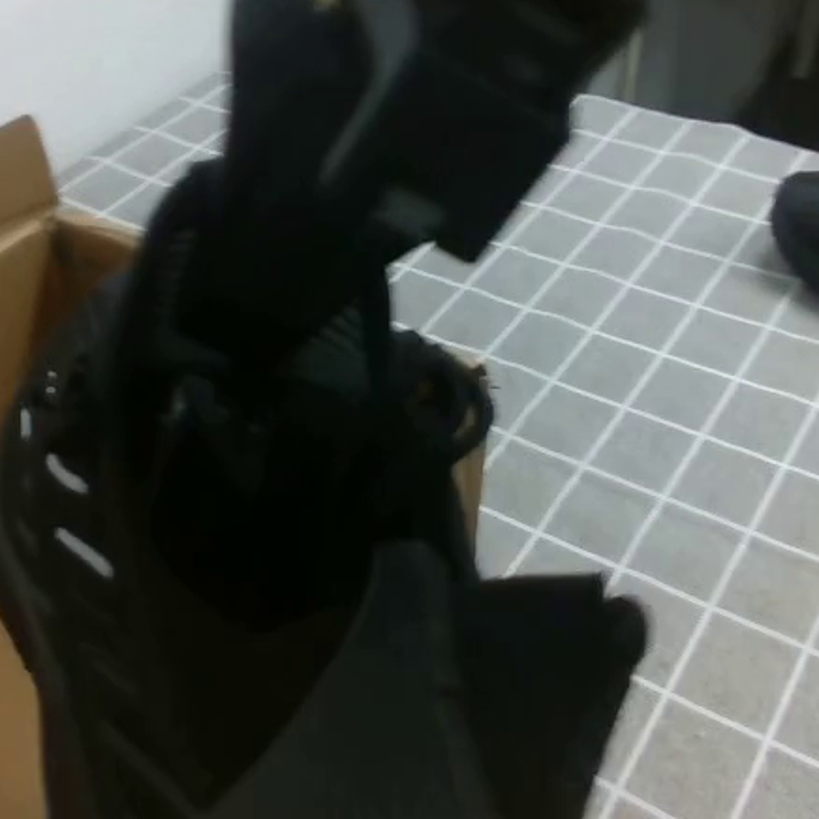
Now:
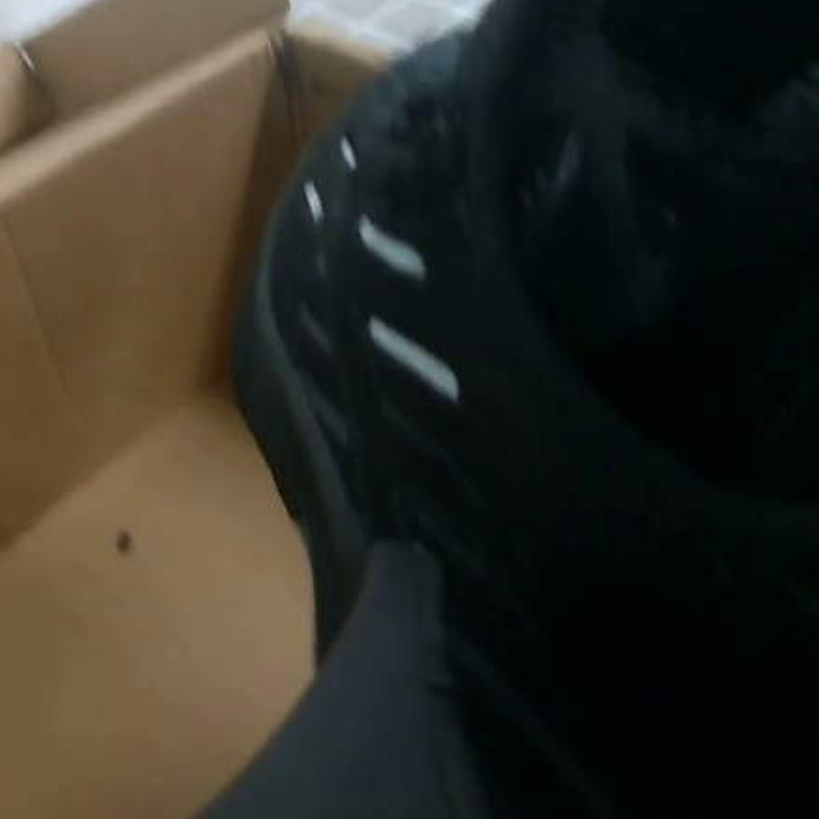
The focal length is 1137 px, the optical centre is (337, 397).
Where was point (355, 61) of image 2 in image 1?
[114, 243]
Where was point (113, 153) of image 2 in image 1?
out of view
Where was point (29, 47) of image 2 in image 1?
out of view
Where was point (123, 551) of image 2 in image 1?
out of view
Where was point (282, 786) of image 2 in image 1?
on the gripper
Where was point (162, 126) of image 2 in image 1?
out of view
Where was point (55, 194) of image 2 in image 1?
out of view
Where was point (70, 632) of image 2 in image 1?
out of view
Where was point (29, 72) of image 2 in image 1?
out of view
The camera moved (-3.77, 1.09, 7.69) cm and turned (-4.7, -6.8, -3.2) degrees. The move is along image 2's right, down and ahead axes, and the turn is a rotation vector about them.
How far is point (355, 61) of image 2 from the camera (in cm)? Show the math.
Same point in image 1: (114, 243)
Lens distortion: small
With the camera's turn undone = (114, 243) rotated by (4.7, 6.8, 3.2) degrees = (261, 141)
Parallax in x = 261 - 355 = -94 px
Pixels from centre = 261 - 337 = -76 px
Depth = (focal length × move right - pixels from centre × move ahead) / parallax = (1137 × (-3.77) - (-76) × 7.69) / (-94) = (-4286.49 - (-584.44)) / (-94) = -3702.05 / (-94) = 39.4 cm
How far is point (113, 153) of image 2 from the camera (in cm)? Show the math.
Same point in image 1: out of view, so can't triangulate
Depth by eye ≈ 36.4 cm
